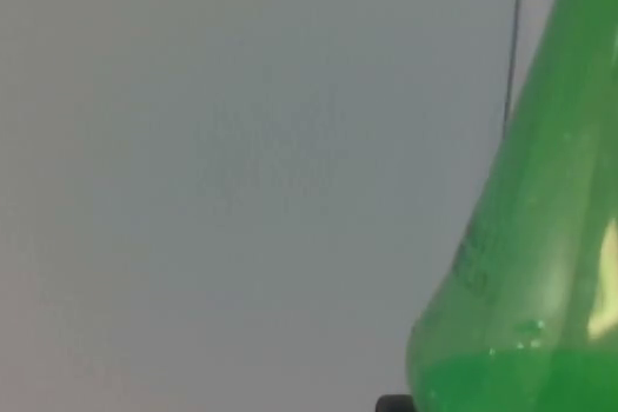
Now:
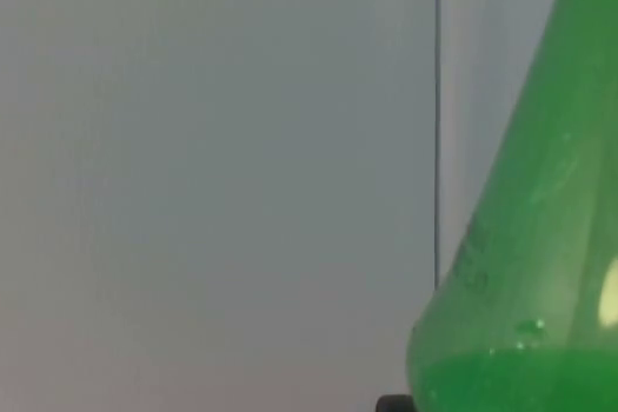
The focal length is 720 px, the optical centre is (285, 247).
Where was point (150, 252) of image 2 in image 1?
out of view
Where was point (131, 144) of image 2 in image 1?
out of view
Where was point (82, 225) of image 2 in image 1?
out of view
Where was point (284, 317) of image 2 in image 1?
out of view
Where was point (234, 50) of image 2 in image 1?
[310, 342]
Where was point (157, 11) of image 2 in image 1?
[253, 320]
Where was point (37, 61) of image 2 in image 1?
[159, 362]
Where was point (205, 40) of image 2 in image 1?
[288, 337]
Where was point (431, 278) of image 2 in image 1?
out of view
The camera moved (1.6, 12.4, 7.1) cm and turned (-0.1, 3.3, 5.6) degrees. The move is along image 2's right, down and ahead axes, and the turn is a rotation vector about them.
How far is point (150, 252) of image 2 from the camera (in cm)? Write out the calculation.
Same point in image 1: out of view, so can't triangulate
Estimated depth ≈ 29.5 cm
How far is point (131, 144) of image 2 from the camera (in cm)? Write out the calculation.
Same point in image 1: out of view, so can't triangulate
Estimated depth ≈ 27.9 cm
